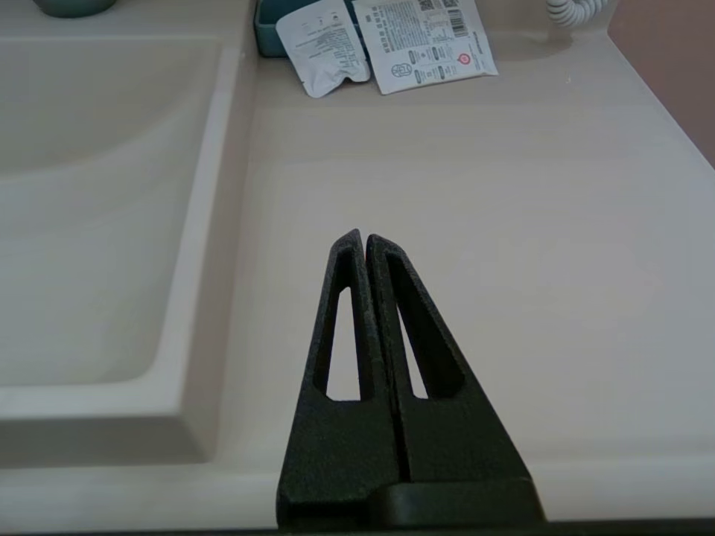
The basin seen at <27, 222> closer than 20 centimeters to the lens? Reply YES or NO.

NO

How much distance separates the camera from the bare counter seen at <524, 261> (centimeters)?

Roughly 31.4 centimeters.

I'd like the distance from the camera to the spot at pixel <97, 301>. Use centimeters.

It's roughly 32.7 centimeters from the lens.

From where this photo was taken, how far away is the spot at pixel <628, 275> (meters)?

Around 0.311 meters.

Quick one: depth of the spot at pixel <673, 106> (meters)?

About 0.600 meters.

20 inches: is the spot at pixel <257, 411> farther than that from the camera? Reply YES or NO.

NO

